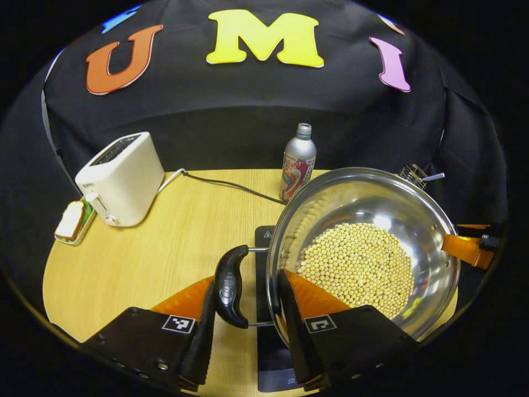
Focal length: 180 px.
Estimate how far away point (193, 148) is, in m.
0.520
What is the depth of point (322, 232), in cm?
21.8
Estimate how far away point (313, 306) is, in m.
0.087
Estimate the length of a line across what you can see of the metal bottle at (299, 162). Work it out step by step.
Real span: about 5.8 cm
Opposite edges: (283, 160), (314, 164)
Span in the image = sqrt((314 - 283)^2 + (164 - 160)^2) = 31 px
